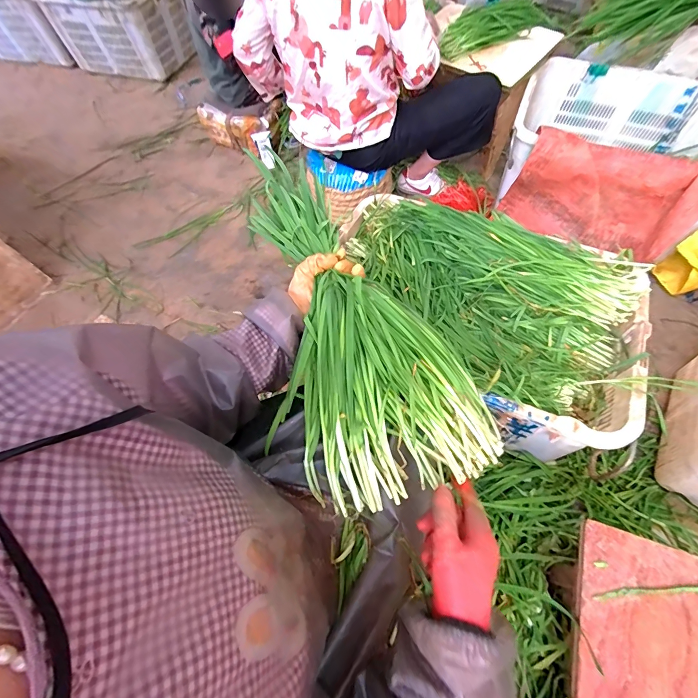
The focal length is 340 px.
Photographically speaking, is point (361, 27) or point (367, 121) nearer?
point (361, 27)

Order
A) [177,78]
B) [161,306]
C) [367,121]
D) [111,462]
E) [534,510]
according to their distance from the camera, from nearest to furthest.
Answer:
[111,462] → [534,510] → [367,121] → [161,306] → [177,78]

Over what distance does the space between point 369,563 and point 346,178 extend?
108.6 centimetres

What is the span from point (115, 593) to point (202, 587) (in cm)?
5.5

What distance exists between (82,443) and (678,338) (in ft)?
4.983

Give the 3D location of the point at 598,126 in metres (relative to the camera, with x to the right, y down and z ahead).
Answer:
(0.936, -0.835, 1.291)

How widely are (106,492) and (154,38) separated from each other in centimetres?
219.6

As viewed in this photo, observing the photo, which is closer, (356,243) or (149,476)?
(149,476)

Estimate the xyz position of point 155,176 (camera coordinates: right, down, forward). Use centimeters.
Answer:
(-79.8, -71.4, 142.2)

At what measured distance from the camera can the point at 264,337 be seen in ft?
1.496

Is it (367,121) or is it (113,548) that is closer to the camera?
(113,548)

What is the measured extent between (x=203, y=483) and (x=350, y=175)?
3.616 ft

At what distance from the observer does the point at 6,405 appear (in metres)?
0.183

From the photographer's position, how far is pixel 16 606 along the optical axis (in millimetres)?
148

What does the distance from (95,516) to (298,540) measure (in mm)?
220

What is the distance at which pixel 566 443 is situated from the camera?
0.645 m

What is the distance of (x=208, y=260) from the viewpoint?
128.0 cm

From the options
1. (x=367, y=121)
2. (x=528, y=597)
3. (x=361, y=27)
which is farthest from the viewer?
(x=367, y=121)

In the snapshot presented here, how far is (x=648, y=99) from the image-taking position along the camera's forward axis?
118.7cm

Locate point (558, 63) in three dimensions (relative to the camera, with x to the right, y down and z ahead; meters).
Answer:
(0.713, -0.971, 1.169)

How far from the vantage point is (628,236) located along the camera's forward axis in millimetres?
1080

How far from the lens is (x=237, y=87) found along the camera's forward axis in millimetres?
1307

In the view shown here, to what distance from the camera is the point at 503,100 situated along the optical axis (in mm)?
1136
